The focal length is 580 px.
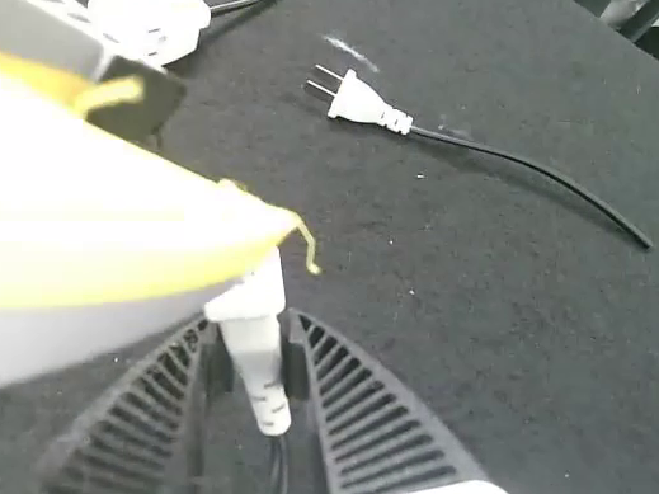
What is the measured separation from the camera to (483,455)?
206 millimetres

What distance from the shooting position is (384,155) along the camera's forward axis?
271 millimetres

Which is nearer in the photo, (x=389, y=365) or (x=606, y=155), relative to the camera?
(x=389, y=365)

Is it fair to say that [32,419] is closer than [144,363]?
No

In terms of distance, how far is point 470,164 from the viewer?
283mm

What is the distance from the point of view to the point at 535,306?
0.811ft

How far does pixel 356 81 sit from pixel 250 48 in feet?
0.182

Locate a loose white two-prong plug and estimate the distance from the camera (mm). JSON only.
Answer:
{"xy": [359, 99], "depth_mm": 273}

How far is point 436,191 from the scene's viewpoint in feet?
0.879

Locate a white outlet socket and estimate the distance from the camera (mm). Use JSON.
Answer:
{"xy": [155, 14], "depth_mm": 237}

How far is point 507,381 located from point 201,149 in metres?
0.155

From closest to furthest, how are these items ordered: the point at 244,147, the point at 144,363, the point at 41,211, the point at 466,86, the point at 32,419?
the point at 41,211, the point at 144,363, the point at 32,419, the point at 244,147, the point at 466,86

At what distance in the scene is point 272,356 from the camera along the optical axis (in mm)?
125

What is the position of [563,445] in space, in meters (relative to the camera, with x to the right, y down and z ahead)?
(0.085, 0.073, 0.216)

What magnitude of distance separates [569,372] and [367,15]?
0.213 meters

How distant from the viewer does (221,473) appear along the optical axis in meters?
0.180

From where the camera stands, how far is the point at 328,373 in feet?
0.359

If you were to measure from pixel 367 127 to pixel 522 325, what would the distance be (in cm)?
11.4

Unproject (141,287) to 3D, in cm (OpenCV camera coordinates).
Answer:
(-2.0, 0.4, 6.0)
